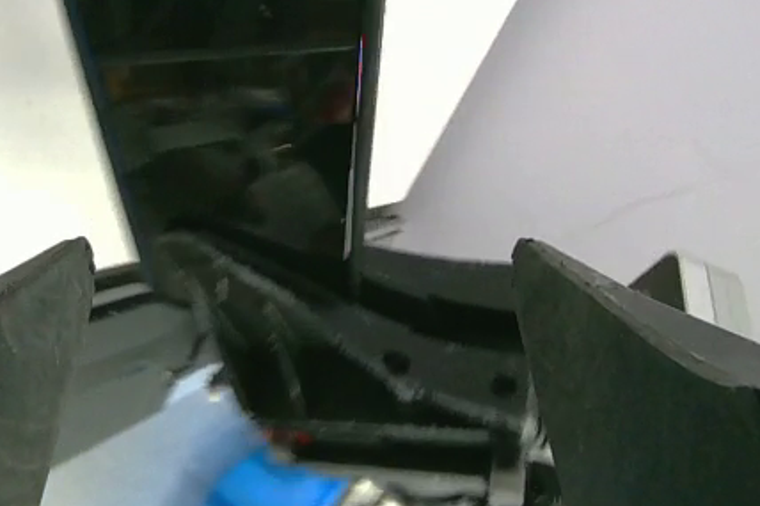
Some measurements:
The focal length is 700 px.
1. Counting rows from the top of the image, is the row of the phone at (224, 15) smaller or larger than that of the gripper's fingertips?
smaller
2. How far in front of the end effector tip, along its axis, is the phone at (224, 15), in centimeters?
5.0 cm
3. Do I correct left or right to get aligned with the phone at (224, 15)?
left
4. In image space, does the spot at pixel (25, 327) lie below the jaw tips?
yes
